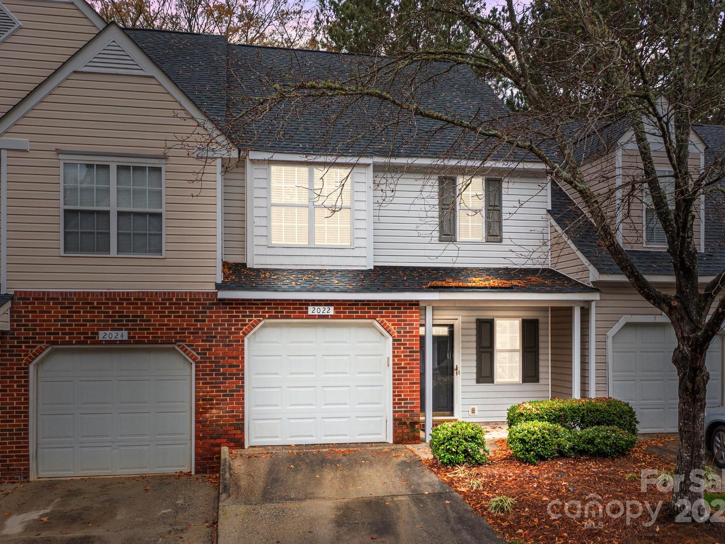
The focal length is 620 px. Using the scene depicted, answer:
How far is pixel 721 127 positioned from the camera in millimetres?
17610

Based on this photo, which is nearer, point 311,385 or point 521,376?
point 311,385

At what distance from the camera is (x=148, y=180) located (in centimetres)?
1043

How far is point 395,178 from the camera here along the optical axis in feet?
40.2

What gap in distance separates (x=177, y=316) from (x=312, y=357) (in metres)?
2.46

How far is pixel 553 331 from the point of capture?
13917mm

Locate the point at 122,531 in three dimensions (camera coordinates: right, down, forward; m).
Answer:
(-3.02, 3.27, 7.77)

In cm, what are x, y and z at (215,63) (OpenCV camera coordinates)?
(-326, -462, 1365)

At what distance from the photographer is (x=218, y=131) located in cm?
1026

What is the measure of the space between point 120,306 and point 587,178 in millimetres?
10612

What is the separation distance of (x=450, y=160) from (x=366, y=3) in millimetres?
9694

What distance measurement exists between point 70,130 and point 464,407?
9.40 metres

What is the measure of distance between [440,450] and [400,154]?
5789mm

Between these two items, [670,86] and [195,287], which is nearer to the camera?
[670,86]

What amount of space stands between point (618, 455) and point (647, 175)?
16.2ft

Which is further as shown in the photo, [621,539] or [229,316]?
[229,316]

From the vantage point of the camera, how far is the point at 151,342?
33.8 ft

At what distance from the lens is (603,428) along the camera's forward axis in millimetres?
10277

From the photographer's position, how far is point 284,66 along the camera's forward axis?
14420 millimetres

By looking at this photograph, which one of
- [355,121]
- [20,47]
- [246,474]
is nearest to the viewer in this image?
[246,474]

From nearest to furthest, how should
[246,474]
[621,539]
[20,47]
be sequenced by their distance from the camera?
[621,539] < [246,474] < [20,47]

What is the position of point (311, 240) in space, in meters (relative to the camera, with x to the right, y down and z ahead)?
(-0.97, -0.60, 11.77)

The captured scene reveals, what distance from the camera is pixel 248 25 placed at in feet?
68.6
